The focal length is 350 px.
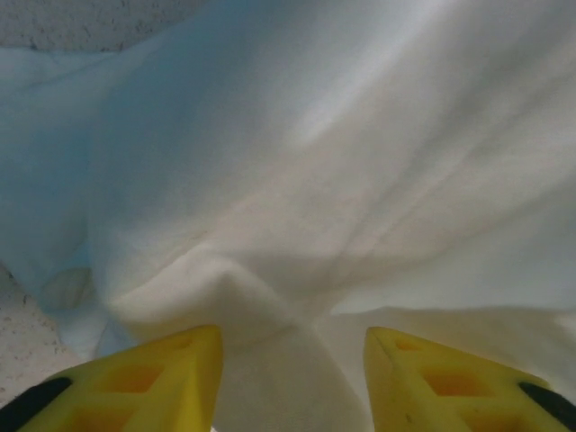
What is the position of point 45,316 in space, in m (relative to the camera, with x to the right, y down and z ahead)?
(-0.146, 0.061, 0.208)

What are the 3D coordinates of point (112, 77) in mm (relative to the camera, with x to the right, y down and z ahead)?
(-125, -98, 248)

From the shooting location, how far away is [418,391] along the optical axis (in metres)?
0.061

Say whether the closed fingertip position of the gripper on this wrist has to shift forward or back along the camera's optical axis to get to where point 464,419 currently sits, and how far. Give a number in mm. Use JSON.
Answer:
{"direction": "back", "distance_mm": 35}

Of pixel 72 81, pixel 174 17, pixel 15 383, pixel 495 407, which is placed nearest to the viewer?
pixel 495 407

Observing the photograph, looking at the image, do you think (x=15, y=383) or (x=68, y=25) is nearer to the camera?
(x=15, y=383)

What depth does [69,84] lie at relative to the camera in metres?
0.240

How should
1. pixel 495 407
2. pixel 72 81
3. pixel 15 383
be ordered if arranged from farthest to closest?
1. pixel 72 81
2. pixel 15 383
3. pixel 495 407

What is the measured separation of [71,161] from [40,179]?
2.1 centimetres

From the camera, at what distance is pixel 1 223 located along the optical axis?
211 millimetres

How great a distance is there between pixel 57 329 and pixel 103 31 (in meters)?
0.213

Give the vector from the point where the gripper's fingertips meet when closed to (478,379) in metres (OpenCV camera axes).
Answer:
(0.035, -0.003, -0.027)

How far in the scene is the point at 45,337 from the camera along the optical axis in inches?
8.11

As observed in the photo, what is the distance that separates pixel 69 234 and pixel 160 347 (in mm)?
175

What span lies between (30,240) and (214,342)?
0.186m

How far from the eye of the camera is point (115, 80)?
0.816 feet

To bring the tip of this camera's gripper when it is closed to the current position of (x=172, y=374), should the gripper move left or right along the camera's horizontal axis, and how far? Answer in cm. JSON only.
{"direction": "left", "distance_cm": 2.3}

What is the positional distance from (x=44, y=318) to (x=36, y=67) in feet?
0.547

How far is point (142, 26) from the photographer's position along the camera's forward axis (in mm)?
272

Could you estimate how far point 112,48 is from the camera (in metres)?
0.260

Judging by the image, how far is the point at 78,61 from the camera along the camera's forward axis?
25.0cm

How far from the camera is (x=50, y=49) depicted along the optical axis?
0.243m

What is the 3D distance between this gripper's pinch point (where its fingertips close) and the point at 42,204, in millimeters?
204

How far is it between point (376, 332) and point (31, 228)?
0.719 ft

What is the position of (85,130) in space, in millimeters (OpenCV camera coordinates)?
(-139, -58, 239)

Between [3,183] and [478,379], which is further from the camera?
[3,183]

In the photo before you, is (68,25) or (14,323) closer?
(14,323)
